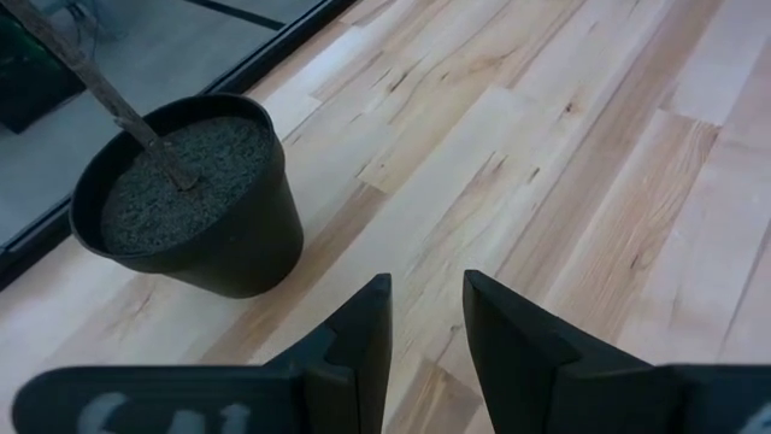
**Question:** Is 9 cm more than the distance from the fingertips to the plant pot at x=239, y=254? Answer yes or no.
**Answer:** No.

